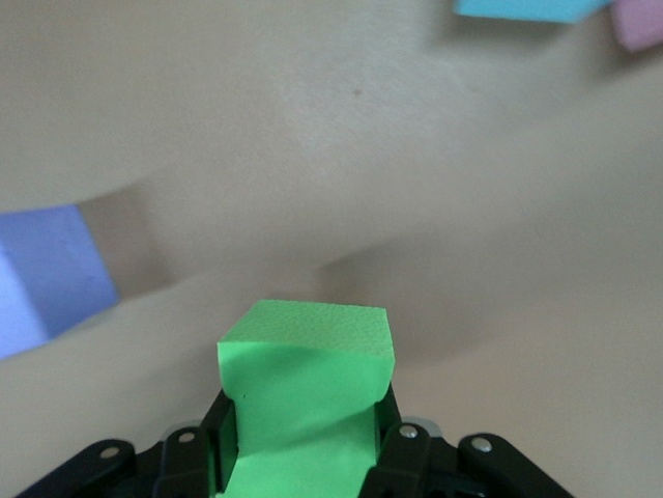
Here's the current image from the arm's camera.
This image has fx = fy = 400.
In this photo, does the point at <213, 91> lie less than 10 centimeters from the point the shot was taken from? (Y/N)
N
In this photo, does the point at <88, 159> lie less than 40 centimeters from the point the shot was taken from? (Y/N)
Y
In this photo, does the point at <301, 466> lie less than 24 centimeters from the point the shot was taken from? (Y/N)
Y
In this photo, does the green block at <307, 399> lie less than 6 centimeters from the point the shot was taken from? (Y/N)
N
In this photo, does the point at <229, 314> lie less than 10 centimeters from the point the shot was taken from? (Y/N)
N
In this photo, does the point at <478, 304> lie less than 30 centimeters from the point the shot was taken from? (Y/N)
Y
